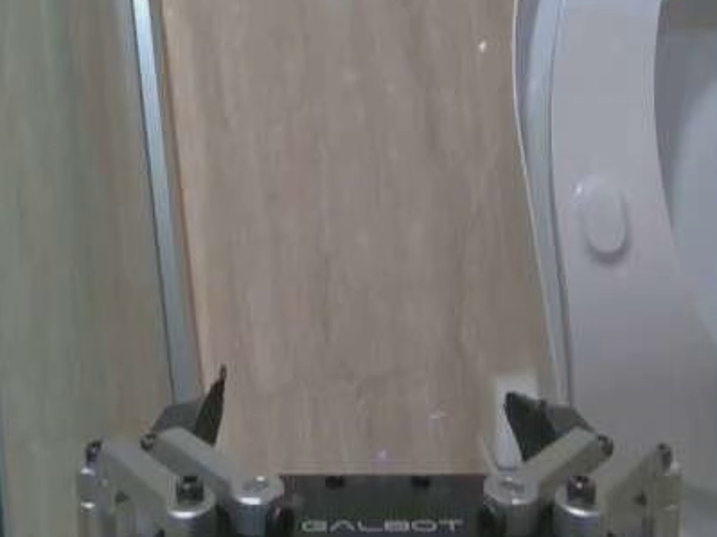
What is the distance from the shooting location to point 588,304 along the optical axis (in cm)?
40.5

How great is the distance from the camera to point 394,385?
794mm

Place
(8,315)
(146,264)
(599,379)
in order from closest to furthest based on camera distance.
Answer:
(599,379), (8,315), (146,264)

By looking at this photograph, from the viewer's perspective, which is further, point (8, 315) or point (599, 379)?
point (8, 315)

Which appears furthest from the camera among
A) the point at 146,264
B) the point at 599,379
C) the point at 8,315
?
the point at 146,264

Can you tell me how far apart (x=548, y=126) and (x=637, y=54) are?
8.3 cm

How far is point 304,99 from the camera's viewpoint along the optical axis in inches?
32.57

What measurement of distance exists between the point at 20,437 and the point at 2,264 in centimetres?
12.0

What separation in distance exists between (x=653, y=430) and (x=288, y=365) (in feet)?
1.632

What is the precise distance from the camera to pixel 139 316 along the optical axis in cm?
77.7

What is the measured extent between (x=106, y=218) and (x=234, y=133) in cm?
19.6

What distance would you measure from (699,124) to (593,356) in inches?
9.61

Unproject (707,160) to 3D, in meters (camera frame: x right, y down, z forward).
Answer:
(0.313, -0.073, 0.528)

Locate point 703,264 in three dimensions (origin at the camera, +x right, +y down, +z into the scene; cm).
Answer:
(30.2, -0.3, 51.8)

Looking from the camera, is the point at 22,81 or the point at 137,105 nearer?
the point at 22,81

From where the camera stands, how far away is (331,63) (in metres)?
0.828

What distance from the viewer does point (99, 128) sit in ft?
2.407

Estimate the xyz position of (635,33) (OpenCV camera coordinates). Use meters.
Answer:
(0.215, -0.137, 0.451)

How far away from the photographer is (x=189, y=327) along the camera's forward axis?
0.813 metres

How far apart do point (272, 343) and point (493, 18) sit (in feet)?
1.512

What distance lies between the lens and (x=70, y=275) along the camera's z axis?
25.19 inches

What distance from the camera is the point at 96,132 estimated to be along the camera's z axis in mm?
721

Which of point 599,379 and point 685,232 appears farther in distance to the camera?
point 685,232
